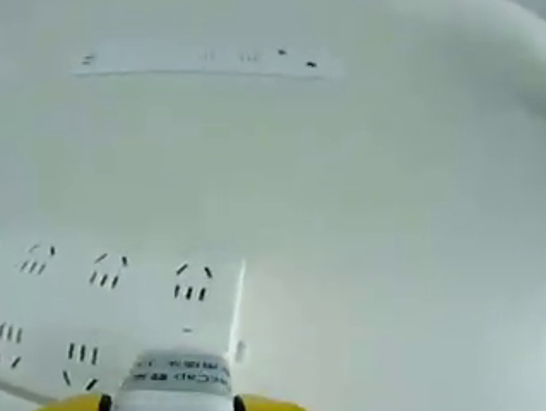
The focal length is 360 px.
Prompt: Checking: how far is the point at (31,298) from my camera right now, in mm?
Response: 152

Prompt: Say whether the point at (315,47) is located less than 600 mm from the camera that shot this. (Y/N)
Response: Y

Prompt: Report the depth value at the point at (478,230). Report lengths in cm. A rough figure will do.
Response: 25

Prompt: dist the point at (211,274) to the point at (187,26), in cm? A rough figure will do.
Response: 31

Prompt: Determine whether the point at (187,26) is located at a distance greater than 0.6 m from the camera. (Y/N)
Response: N

